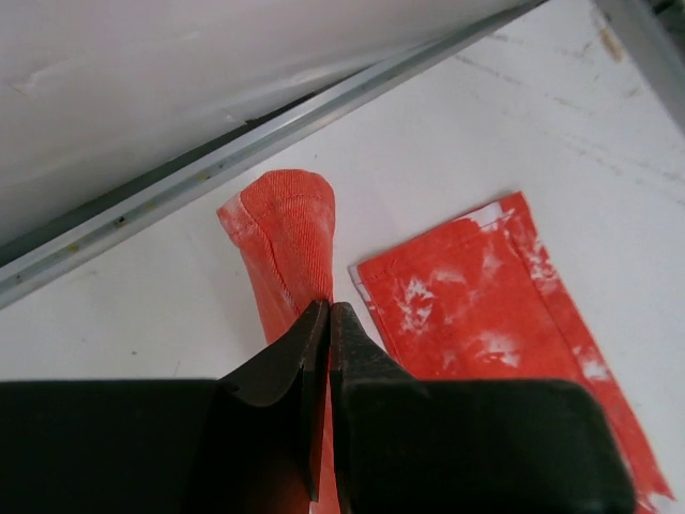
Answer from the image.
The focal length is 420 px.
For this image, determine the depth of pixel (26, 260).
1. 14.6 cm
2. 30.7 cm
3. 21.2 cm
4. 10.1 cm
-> 2. 30.7 cm
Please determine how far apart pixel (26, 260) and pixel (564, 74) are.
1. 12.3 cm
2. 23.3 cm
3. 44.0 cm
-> 3. 44.0 cm
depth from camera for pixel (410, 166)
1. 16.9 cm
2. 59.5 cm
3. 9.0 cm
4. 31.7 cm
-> 4. 31.7 cm
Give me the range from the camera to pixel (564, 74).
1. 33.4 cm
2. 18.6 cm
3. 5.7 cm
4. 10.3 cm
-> 1. 33.4 cm
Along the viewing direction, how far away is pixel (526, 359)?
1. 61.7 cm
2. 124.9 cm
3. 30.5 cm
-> 3. 30.5 cm
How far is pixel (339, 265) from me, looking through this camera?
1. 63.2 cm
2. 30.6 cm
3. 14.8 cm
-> 2. 30.6 cm
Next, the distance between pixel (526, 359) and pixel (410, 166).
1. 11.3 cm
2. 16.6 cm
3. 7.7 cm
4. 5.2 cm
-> 2. 16.6 cm
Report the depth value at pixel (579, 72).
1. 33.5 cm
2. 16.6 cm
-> 1. 33.5 cm
